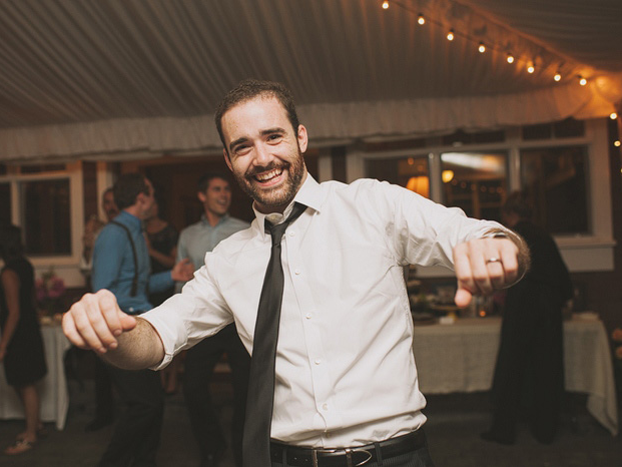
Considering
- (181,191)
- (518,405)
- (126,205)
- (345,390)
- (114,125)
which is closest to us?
(345,390)

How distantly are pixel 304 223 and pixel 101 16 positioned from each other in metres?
2.42

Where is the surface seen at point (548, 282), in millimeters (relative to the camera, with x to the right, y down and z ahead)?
(1449, 297, 3532)

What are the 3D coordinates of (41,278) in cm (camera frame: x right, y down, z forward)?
(-261, 43, 552)

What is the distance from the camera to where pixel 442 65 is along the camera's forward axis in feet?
12.3

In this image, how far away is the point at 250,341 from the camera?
1398 mm

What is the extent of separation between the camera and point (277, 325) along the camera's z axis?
1292 mm

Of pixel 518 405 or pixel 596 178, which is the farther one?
pixel 596 178

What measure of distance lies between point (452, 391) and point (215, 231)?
6.30ft

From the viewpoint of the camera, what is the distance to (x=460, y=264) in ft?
2.98

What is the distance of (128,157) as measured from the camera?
4865 mm

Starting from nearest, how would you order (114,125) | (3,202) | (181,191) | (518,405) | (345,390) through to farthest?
(345,390)
(518,405)
(114,125)
(3,202)
(181,191)

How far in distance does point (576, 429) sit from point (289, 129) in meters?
3.47

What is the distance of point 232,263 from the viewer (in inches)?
56.0

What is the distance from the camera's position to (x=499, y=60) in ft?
12.0

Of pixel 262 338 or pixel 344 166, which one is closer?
pixel 262 338

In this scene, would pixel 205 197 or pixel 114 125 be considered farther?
pixel 114 125

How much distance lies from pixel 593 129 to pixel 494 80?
4.37ft

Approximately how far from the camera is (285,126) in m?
1.38

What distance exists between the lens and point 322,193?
55.1 inches

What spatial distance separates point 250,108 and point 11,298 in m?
3.14

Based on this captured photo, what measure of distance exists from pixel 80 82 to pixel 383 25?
2113 millimetres

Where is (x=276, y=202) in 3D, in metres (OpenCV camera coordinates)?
(-0.08, -0.07, 1.36)
